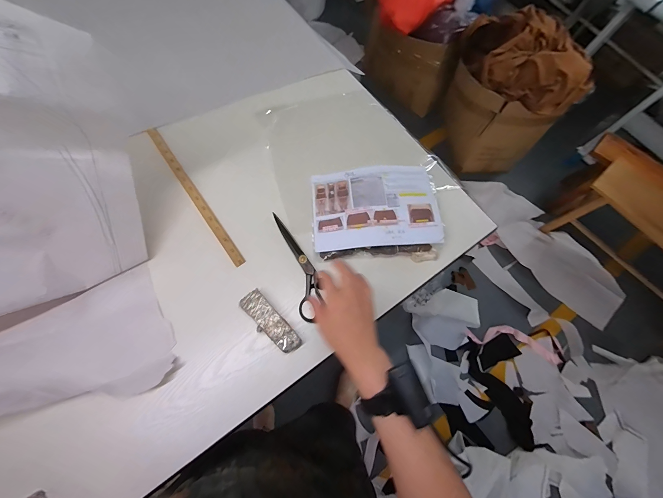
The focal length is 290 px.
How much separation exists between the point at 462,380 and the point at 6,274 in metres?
1.652

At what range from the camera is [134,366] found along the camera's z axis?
0.514 m

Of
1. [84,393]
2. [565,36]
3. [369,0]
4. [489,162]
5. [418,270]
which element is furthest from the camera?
[369,0]

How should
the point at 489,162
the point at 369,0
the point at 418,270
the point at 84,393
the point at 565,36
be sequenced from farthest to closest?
the point at 369,0 → the point at 489,162 → the point at 565,36 → the point at 418,270 → the point at 84,393

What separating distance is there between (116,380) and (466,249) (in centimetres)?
77.5

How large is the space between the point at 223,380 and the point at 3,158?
19.00 inches

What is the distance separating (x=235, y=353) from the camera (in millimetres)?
569

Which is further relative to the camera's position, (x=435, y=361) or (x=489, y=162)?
(x=489, y=162)

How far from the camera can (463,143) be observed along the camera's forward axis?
1749 millimetres

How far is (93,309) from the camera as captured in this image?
0.542m

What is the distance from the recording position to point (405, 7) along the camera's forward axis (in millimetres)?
1495

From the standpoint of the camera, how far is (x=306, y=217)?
2.259 ft

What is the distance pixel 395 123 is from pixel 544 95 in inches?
38.31

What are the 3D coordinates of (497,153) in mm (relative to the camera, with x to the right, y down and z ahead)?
(1003, -576, 1730)

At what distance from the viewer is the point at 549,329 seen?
64.87 inches

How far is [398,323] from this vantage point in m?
1.467

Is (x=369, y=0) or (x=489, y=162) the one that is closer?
(x=489, y=162)

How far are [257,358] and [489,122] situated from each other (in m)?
1.659

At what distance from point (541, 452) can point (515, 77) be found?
182.8 cm

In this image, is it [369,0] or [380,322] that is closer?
[380,322]

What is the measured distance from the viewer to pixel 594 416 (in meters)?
1.497

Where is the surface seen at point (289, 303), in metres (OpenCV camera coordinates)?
(-0.090, 0.117, 0.618)

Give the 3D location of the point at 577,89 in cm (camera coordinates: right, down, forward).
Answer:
(117.1, -75.9, 136.4)
